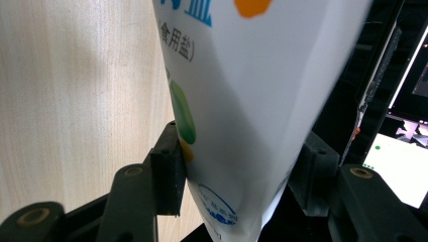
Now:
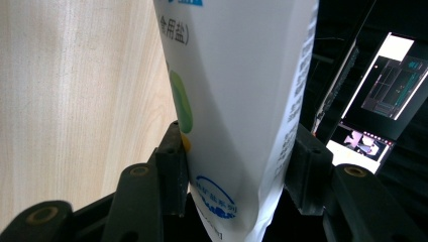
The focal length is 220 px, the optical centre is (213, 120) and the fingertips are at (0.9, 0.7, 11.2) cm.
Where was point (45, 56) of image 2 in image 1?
[82, 78]
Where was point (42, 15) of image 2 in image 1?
[77, 38]
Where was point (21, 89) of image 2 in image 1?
[64, 111]
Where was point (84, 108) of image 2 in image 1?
[121, 124]
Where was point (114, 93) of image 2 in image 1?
[148, 106]
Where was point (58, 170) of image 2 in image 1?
[102, 187]
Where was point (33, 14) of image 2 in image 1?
[69, 39]
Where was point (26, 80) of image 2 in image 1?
[68, 102]
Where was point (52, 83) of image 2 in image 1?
[91, 102]
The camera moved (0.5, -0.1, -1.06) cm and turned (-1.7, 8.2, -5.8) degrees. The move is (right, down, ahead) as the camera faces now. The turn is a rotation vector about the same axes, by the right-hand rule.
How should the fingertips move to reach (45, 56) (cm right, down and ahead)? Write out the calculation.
Match in image 1: (82, 78)
Lens distortion: small
Corrected for the turn = (82, 78) rotated by (1.7, -8.2, 5.8) degrees = (40, 50)
Disparity in y = 50 - 56 = -6 px, too small to triangulate
Depth by eye ≈ 15.5 cm
Right of the camera = (x - centre x) * depth / focal length = (45 - 213) * 15.5 / 220 = -11.8 cm
Down from the camera = (y - centre y) * depth / focal length = (56 - 120) * 15.5 / 220 = -4.5 cm
From the fingertips = (right, down, depth) - fingertips = (-11.8, -4.5, 15.5) - (0.9, 0.7, 11.2) = (-12.7, -5.2, 4.3) cm
Is that point where the fingertips would close? no
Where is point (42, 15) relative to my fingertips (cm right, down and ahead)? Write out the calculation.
Match in image 1: (77, 38)
Lens distortion: small
Corrected for the turn = (77, 38) rotated by (1.7, -8.2, 5.8) degrees = (38, 5)
Disparity in y = 5 - 15 = -10 px
Pixels from centre = 5 - 120 = -115 px
Depth = (focal length * move down - pixels from centre * move ahead) / disparity = (220 * (-0.1) - (-115) * (-1.06)) / (-10) = (-22 - 121.9) / (-10) = -143.9 / (-10) = 14.4 cm
Right of the camera ≈ -11.3 cm
Down from the camera ≈ -7.0 cm
From the fingertips = (right, down, depth) - fingertips = (-11.3, -7.0, 14.4) - (0.9, 0.7, 11.2) = (-12.2, -7.7, 3.2) cm
Is that point where the fingertips would close? no
